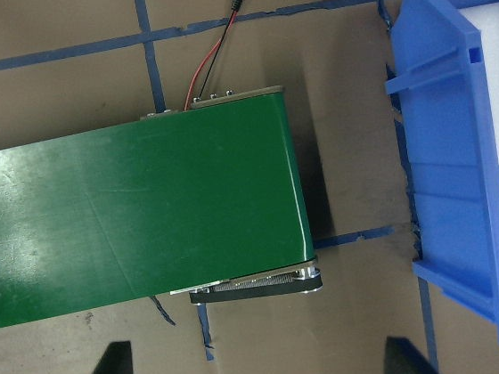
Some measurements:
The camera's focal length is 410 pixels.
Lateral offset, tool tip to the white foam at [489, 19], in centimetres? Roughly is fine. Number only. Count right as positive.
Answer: +24
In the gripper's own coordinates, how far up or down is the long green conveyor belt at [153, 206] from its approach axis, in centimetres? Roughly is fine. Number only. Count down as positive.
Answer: -3
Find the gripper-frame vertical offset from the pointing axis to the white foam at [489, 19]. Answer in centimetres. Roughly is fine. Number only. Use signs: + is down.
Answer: -20
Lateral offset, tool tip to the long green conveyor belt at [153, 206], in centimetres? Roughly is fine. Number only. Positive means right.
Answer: -7
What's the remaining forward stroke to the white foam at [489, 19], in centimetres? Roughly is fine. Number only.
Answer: 26
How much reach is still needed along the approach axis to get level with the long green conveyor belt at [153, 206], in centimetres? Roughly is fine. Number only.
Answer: 20
